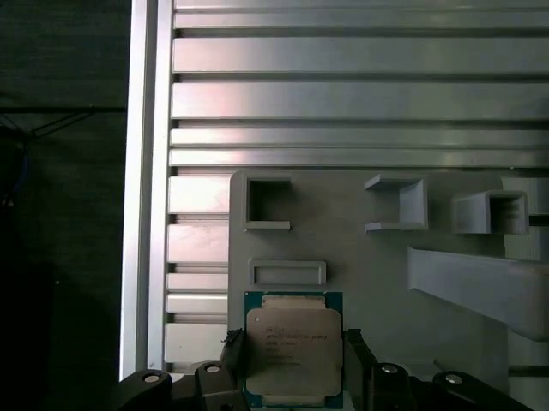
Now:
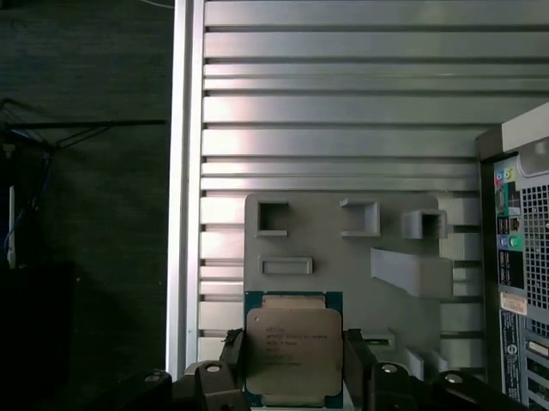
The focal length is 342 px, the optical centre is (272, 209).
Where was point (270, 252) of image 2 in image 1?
[266, 253]
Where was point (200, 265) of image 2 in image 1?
[167, 271]
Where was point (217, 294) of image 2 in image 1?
[191, 313]
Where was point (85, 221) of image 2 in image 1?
[66, 218]
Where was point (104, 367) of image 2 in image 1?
[85, 379]
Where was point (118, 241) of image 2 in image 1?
[102, 241]
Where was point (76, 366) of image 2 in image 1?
[55, 378]
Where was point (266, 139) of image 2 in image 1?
[260, 97]
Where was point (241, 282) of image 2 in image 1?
[224, 296]
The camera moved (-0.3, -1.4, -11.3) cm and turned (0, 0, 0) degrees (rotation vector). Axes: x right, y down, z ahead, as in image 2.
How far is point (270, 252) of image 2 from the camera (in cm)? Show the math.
Same point in image 1: (266, 253)
Lens distortion: small
Corrected for the turn = (266, 253) rotated by (0, 0, 0) degrees = (266, 253)
Parallax in x = 266 - 270 = -4 px, too small to triangulate
Depth by eye ~ 38.1 cm
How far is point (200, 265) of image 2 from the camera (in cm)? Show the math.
Same point in image 1: (167, 271)
Lens distortion: small
Corrected for the turn = (167, 271) rotated by (0, 0, 0) degrees = (167, 271)
Parallax in x = 167 - 200 = -33 px
Pixels from centre = 167 - 272 = -105 px
Depth = (focal length * move right - pixels from centre * move ahead) / parallax = (342 * (-0.3) - (-105) * (-11.3)) / (-33) = (-102.6 - 1186.5) / (-33) = -1289.1 / (-33) = 39.1 cm
